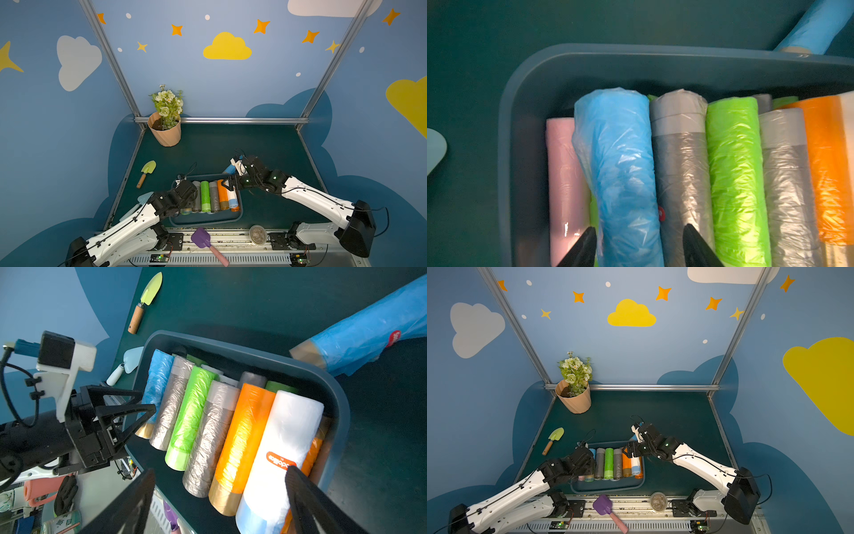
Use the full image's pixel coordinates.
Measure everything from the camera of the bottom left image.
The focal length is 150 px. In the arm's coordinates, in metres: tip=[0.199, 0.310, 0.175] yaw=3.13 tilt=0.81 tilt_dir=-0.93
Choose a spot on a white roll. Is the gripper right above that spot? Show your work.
White roll: at (283, 433)
Going straight down, the gripper lands at: (258, 455)
Gap right in the picture ≈ 0.028 m
Gap up in the picture ≈ 0.023 m
Picture right, in the arm's axes = (cos(yaw), sin(yaw)) = (cos(3.13), sin(3.13)) = (-1.000, 0.012)
Picture up, in the arm's axes = (-sin(yaw), cos(yaw)) = (-0.012, -1.000)
Move = gap right × picture right + gap up × picture up = 0.028 × (-1.000, 0.012) + 0.023 × (-0.012, -1.000) = (-0.028, -0.023) m
New position = tip + move = (0.199, 0.310) + (-0.028, -0.023) = (0.171, 0.287) m
Distance to move = √((-0.028)² + (-0.023)²) = 0.036 m
Lined up (within 0.02 m)? 0.036 ≥ 0.02, so no
